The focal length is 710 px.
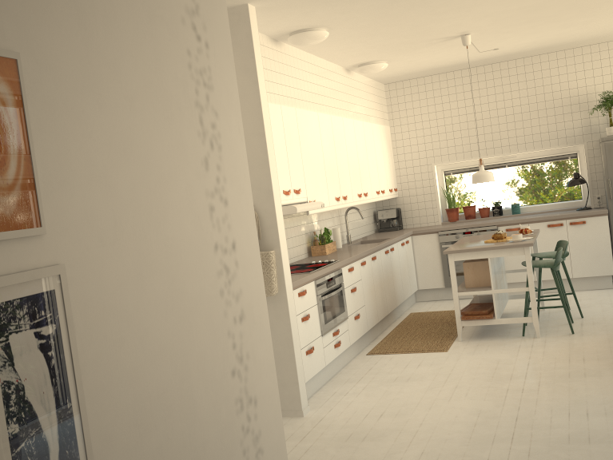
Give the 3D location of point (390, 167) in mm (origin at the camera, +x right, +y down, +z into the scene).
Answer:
(1104, -827, 9391)

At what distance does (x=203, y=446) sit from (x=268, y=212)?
3.48 m

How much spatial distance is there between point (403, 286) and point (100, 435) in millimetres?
7357

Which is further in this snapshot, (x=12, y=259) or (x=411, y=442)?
(x=411, y=442)

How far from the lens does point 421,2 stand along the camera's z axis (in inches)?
217

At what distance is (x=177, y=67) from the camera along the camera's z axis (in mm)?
1573

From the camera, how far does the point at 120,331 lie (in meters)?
1.27

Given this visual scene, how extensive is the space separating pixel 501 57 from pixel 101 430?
330 inches

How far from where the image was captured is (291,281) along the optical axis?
5.04 metres

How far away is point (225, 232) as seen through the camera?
1.70 meters

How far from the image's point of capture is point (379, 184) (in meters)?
8.75

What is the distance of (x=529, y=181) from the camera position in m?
9.24

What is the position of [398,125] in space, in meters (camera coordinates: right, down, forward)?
(1.23, -1.40, 9.58)

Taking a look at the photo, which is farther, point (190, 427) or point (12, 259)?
point (190, 427)

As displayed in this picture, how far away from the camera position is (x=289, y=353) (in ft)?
16.3

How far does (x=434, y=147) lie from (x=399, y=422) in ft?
18.0

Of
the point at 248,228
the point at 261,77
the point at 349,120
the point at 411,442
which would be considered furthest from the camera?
the point at 349,120

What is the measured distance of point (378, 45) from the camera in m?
6.91

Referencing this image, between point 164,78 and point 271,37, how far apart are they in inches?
182

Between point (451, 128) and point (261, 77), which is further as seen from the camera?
point (451, 128)

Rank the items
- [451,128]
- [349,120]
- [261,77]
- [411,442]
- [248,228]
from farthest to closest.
1. [451,128]
2. [349,120]
3. [261,77]
4. [411,442]
5. [248,228]

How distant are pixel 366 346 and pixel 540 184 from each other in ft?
12.2

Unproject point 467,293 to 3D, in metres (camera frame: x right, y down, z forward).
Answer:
(1.49, 0.59, 6.63)
